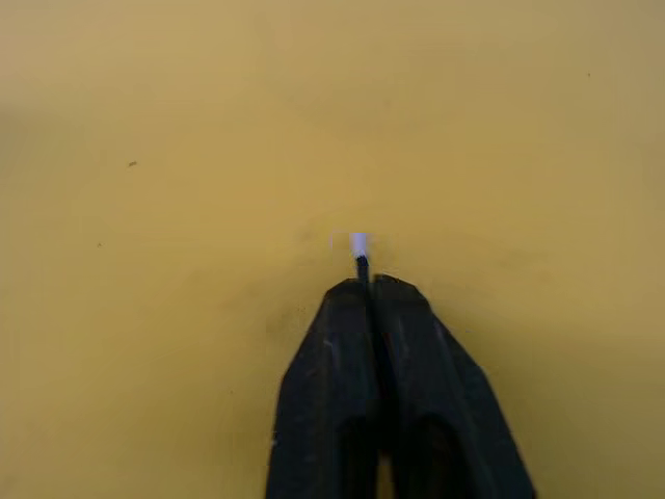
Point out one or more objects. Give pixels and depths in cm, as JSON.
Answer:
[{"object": "match", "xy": [360, 250], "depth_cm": 10.9}]

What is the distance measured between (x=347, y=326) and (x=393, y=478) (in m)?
0.027

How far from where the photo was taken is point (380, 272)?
0.106 metres

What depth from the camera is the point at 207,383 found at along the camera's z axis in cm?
8.9

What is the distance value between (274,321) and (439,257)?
4.7cm

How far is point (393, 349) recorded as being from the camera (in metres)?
0.069

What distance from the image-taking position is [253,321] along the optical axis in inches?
3.88

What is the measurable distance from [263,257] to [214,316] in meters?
0.020

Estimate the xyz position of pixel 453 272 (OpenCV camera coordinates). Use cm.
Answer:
(3.2, 0.7, 10.7)

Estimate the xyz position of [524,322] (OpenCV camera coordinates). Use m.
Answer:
(0.047, 0.019, 0.100)

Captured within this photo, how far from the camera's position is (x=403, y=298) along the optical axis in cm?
8.5

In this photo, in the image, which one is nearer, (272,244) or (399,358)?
(399,358)

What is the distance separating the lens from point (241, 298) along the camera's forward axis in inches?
4.01

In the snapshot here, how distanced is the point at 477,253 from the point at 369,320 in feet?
0.153

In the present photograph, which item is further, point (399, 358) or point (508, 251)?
point (508, 251)

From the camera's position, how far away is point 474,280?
0.348ft

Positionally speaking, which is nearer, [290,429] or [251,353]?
[290,429]

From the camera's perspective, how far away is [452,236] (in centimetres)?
11.3
